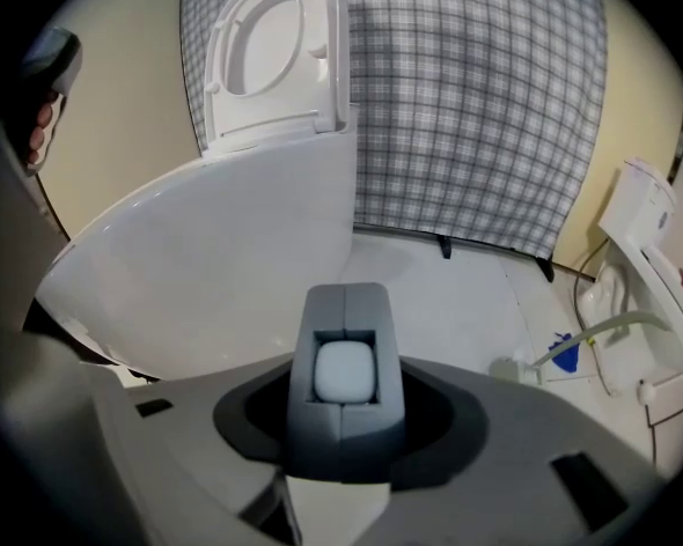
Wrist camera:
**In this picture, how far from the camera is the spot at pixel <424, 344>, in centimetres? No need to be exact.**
From the lens, the spot at pixel <424, 344> is about 44 centimetres away.

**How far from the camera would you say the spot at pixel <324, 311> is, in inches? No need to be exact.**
The spot at pixel <324, 311> appears at a camera distance of 4 inches.

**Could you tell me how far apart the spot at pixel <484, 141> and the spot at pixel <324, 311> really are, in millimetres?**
The segment joining the spot at pixel <484, 141> and the spot at pixel <324, 311> has a length of 701 millimetres.

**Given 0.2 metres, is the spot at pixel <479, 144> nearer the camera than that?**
no

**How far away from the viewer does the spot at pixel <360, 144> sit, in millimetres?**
From the lens, the spot at pixel <360, 144> is about 519 millimetres away.

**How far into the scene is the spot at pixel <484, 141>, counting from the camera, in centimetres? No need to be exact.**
The z-distance from the camera to the spot at pixel <484, 141> is 38 centimetres.

